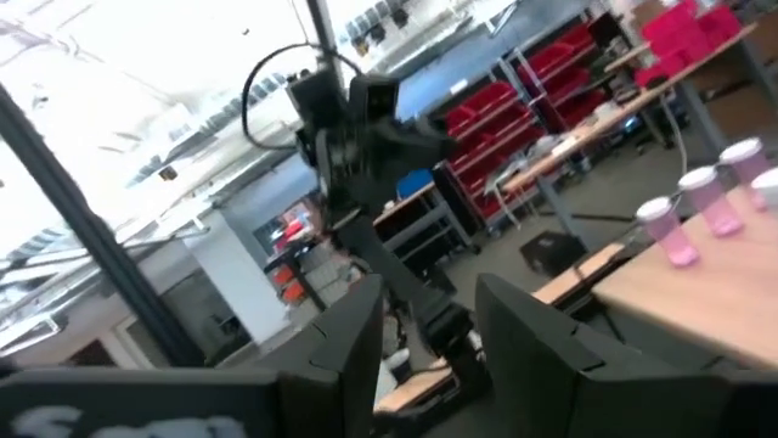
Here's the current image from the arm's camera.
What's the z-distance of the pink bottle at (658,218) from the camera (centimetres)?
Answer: About 35.7cm
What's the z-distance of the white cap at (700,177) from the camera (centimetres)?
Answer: About 35.6cm
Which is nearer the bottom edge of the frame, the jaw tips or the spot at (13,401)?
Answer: The spot at (13,401)
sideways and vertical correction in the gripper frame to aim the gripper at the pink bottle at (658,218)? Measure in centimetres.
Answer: Right by 23.4cm; down by 6.7cm
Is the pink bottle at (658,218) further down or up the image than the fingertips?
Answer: Up
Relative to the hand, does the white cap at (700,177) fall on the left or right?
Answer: Right
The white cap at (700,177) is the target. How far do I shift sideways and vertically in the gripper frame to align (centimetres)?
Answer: Right by 27.2cm; down by 3.1cm
